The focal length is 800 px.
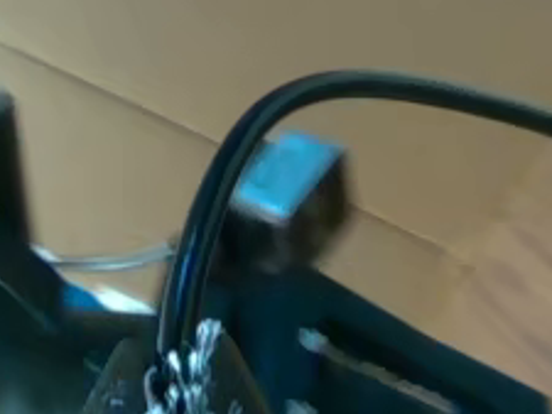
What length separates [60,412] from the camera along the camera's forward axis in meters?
0.23

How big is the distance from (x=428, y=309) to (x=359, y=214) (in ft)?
0.45

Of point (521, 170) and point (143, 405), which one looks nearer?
point (143, 405)

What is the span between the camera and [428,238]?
0.89 meters

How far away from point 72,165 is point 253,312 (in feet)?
2.00

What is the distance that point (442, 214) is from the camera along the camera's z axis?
2.907ft

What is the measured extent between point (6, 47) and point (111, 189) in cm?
18.1

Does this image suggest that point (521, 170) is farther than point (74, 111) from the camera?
Yes

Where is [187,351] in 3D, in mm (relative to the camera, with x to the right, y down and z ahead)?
(-10, 16, 89)

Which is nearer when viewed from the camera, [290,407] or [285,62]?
[290,407]

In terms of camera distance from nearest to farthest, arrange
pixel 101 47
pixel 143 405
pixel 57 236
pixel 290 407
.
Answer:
pixel 143 405 → pixel 290 407 → pixel 101 47 → pixel 57 236

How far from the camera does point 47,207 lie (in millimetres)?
811

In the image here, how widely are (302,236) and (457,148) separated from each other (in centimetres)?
61.2

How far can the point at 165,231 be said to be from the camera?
837 millimetres

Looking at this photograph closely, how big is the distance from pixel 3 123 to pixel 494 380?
0.15m

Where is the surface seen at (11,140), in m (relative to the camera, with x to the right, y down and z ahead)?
(-0.081, -0.020, 0.234)

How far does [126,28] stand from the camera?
76.2 centimetres

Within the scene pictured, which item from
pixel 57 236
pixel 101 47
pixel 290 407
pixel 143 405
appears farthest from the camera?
pixel 57 236

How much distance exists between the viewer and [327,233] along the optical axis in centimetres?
29.9

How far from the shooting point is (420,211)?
882mm

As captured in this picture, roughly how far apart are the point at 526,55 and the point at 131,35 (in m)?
0.40

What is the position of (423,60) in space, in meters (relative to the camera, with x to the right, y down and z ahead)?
(0.146, -0.150, 0.821)

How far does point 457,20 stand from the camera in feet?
2.67
